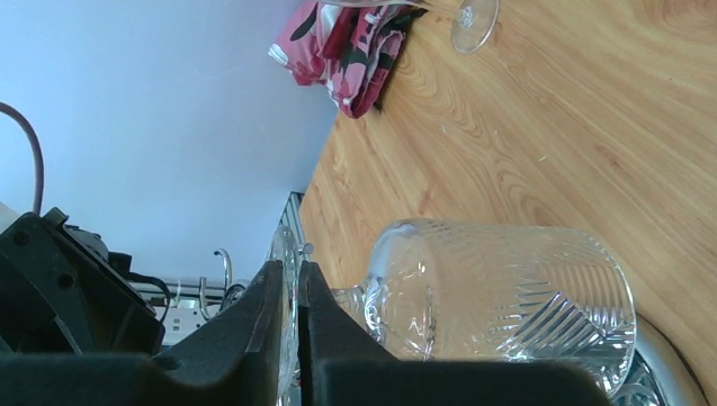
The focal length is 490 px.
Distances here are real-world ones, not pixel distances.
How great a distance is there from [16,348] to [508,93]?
1.338 feet

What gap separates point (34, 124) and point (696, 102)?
2.781 ft

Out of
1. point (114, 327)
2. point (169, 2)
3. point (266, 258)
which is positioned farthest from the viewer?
point (266, 258)

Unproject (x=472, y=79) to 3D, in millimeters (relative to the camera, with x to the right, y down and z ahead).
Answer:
(111, -122, 489)

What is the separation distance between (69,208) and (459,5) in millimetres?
756

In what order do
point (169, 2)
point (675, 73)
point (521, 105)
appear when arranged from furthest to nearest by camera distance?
point (169, 2) → point (521, 105) → point (675, 73)

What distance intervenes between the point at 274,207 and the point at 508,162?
628mm

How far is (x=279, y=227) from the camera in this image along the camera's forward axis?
95.2 centimetres

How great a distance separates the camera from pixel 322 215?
80.2 cm

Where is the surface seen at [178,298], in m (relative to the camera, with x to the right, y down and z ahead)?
(-0.395, 0.210, 1.026)

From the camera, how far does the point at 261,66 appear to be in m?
0.783

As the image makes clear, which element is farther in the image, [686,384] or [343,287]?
[343,287]

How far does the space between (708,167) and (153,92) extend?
0.727 metres

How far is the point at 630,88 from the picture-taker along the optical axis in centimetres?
33.4

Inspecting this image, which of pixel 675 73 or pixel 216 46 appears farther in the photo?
pixel 216 46

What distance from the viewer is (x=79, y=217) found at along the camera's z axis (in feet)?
2.851

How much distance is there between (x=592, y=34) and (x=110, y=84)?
673mm

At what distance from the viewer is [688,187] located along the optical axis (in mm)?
294

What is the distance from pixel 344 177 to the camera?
0.740 m

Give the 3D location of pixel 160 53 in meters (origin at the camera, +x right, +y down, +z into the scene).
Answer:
(-0.308, -0.232, 0.724)

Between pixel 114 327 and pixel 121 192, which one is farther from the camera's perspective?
pixel 121 192

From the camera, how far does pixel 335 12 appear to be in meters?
0.660

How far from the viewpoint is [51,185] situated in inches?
31.93
